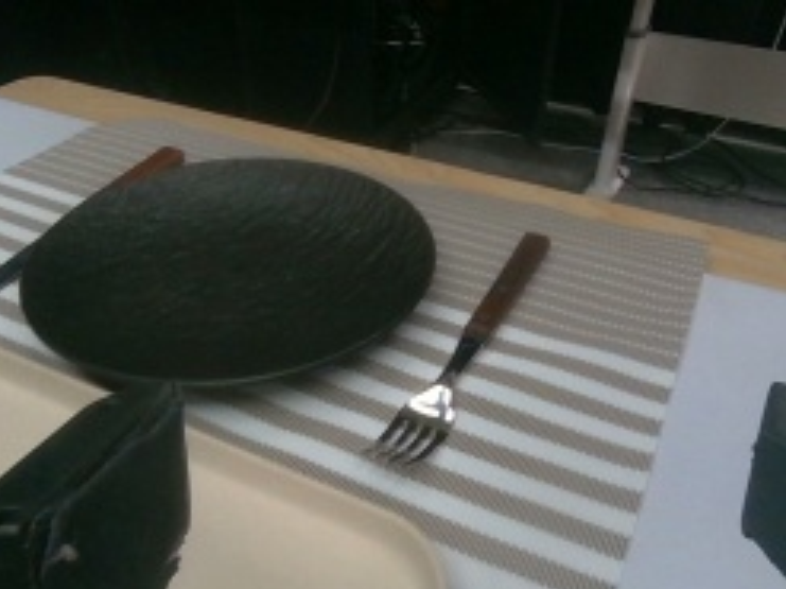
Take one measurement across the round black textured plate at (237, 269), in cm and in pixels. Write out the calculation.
Physical size ≈ 20.4 cm
Edge pixels: (23, 272), (431, 272)
Size in pixels = 431 - 23 = 408 px
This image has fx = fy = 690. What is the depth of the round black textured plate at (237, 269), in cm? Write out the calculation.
Depth = focal length * physical size / size in pixels = 690 * 20.4 / 408 = 34.5 cm
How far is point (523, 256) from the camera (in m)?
0.384
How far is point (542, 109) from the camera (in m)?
1.669
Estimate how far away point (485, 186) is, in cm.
50.5
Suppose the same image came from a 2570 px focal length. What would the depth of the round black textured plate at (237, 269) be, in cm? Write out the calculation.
Depth = focal length * physical size / size in pixels = 2570 * 20.4 / 408 = 128.5 cm
